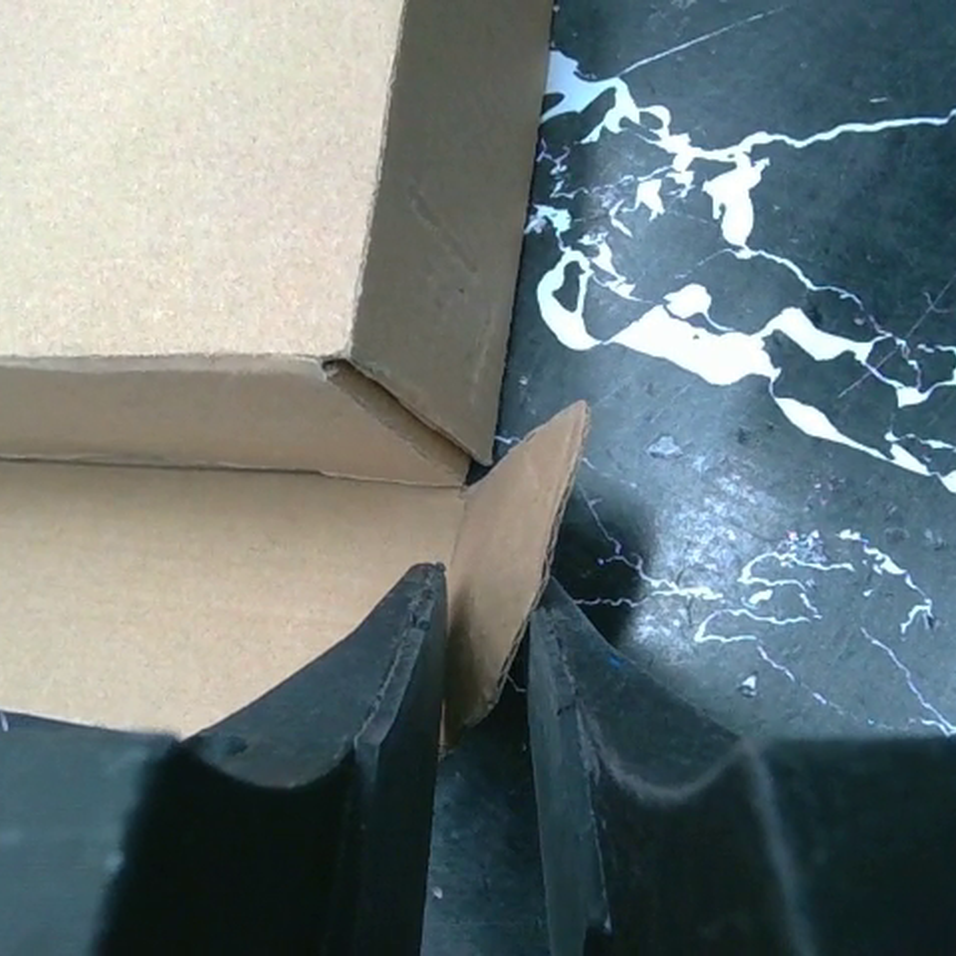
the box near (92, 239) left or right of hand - left
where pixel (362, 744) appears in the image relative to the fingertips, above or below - below
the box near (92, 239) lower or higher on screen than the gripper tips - higher
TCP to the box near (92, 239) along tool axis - 0.035 m
